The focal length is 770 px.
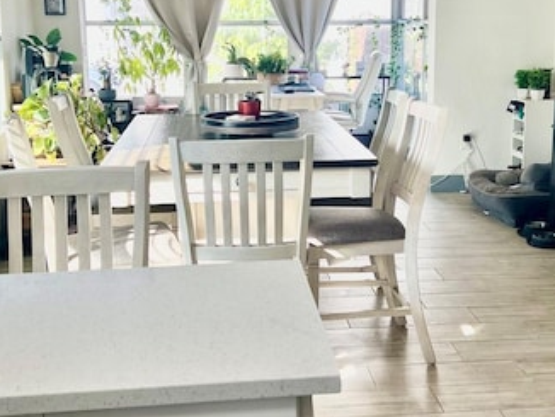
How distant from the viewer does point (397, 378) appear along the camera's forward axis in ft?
10.0

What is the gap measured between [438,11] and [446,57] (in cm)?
36

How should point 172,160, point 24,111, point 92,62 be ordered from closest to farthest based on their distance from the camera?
point 172,160 → point 24,111 → point 92,62

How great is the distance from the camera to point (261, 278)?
151 cm

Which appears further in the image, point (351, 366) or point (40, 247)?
point (351, 366)

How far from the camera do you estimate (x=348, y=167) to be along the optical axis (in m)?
2.90

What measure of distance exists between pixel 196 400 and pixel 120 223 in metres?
2.24

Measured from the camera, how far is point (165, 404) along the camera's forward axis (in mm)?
1094

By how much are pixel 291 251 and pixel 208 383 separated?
5.14 feet

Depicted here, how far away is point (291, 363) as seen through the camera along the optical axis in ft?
3.75

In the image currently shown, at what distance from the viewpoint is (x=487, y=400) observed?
2.87 metres

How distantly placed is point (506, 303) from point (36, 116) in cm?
283

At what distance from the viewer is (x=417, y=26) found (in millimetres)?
7903

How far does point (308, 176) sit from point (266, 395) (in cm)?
140

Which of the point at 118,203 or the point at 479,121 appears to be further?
the point at 479,121

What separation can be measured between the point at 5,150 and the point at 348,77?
14.6 feet

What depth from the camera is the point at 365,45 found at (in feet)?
27.3

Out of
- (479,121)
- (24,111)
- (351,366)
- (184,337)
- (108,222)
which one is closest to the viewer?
(184,337)

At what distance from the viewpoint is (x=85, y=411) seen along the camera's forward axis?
109cm

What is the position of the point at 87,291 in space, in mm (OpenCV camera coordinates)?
(-353, 154, 1458)

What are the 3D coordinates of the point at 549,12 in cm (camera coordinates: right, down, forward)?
(214, -154, 592)

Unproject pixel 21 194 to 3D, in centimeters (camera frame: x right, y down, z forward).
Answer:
(-61, -3, 185)

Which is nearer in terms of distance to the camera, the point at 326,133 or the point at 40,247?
the point at 40,247
